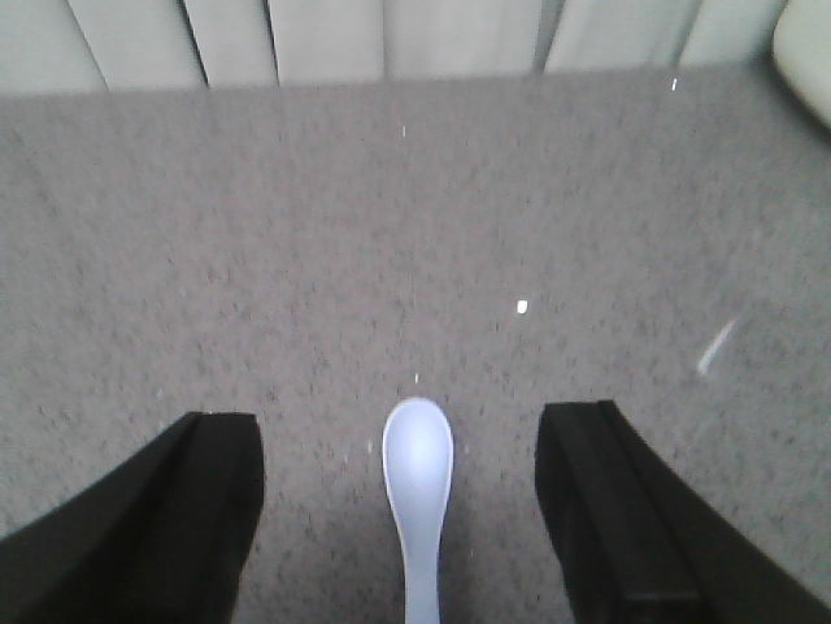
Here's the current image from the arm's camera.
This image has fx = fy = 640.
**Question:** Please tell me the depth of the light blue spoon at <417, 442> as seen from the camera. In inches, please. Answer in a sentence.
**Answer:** The estimated depth of the light blue spoon at <417, 442> from the camera is 13.2 inches.

